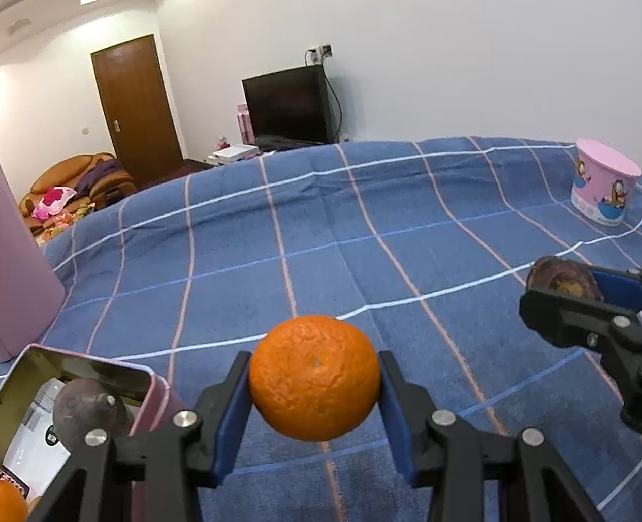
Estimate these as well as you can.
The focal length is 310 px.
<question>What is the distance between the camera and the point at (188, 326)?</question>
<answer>9 in from the camera.</answer>
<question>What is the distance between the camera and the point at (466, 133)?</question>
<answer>42 in from the camera.</answer>
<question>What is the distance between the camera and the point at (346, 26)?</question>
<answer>47 in from the camera.</answer>
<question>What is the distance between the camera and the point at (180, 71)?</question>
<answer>115 in from the camera.</answer>
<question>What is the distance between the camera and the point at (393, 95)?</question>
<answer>49 in from the camera.</answer>
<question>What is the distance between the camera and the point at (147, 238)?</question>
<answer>12 in from the camera.</answer>
